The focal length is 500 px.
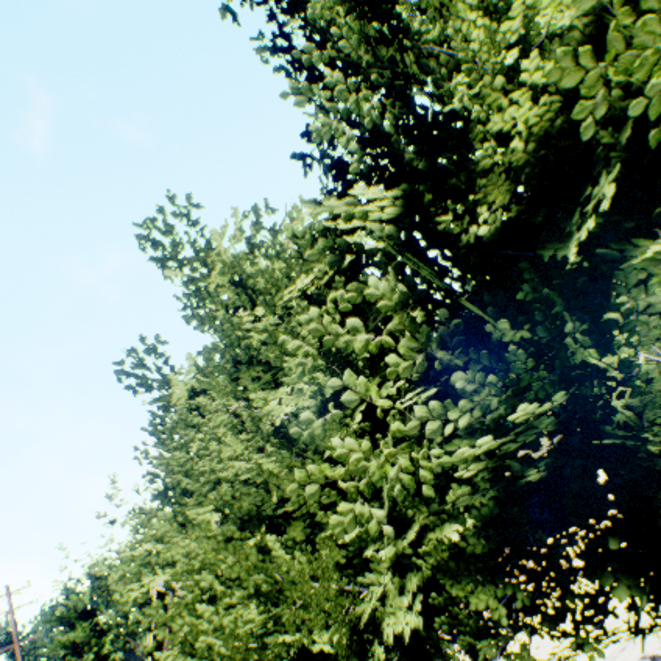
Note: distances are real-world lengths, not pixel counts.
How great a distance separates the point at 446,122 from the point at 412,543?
9.60 feet

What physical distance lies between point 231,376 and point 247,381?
0.74 meters

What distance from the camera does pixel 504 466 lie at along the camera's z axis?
6.35 ft

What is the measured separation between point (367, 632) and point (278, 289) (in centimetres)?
284

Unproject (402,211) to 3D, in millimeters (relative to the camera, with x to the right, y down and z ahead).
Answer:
(396, -616, 2717)

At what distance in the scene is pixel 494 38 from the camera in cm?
202

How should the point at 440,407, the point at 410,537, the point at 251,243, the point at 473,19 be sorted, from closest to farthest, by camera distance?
1. the point at 473,19
2. the point at 440,407
3. the point at 410,537
4. the point at 251,243

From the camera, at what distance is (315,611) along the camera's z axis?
3298 millimetres

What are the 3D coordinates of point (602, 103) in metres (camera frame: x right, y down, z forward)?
(0.78, -0.63, 1.43)

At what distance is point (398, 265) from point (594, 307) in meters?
1.40

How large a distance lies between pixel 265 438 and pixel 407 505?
1.31 m

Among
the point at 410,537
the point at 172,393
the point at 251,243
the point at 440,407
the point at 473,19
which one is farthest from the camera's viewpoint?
the point at 172,393

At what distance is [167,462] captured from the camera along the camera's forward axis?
391 centimetres

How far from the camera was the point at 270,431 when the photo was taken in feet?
13.5

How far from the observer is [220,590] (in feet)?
13.4

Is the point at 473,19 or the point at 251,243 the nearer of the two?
the point at 473,19

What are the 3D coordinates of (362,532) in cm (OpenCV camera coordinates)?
(24, 151, 355)

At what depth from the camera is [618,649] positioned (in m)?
8.75

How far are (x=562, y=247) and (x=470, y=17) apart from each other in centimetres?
84

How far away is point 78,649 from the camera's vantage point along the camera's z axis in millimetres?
43323

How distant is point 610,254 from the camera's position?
6.56 ft

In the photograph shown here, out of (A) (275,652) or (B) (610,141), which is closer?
(B) (610,141)

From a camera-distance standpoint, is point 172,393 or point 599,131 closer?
point 599,131
